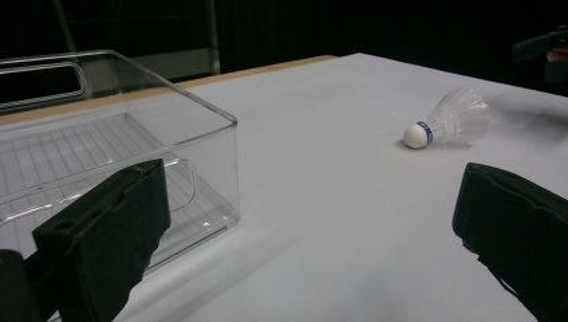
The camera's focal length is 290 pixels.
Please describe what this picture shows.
The open black jaws of a gripper are seen above a white tabletop, with a clear container on the left and a white shuttlecock lying on its side on the right, against a dark background.
Please determine how far apart the spot at pixel x=411, y=74 and the shuttlecock seen at x=453, y=121 are.
33.1 cm
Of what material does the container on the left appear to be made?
Clear plastic
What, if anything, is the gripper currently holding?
The gripper is not holding anything.
